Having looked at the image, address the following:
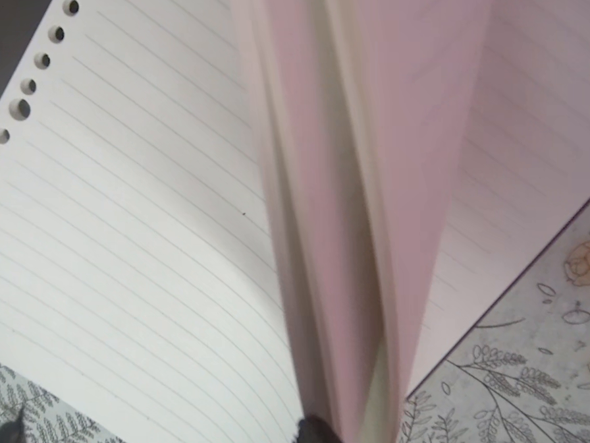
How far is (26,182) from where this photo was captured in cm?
14.3

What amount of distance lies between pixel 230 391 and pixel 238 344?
0.069 feet

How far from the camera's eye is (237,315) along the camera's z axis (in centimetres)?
17.5

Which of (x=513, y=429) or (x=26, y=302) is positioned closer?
(x=26, y=302)

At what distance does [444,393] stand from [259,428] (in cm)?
7.3

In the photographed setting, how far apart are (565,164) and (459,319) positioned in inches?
2.36

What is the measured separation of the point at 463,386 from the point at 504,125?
9.4 centimetres

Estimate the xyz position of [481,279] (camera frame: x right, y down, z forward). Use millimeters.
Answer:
(62, 19, 188)

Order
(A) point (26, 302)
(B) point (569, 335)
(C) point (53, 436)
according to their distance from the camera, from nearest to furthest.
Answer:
(A) point (26, 302) < (C) point (53, 436) < (B) point (569, 335)

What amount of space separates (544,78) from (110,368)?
0.181 m

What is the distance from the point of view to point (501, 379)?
0.205 meters

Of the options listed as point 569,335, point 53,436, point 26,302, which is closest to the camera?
point 26,302

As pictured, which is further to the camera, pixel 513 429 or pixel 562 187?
pixel 513 429

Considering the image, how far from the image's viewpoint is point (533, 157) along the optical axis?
0.178 meters

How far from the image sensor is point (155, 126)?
14.7 cm

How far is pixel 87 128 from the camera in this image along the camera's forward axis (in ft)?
0.467

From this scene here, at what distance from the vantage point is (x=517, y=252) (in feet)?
0.614

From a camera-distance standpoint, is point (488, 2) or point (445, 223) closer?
point (488, 2)

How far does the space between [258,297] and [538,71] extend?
0.374 feet

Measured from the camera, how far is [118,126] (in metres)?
0.145

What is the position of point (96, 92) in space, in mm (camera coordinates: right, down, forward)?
(-68, -42, 140)

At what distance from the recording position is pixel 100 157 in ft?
0.480

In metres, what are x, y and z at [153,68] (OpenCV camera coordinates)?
(-0.047, -0.048, 0.142)
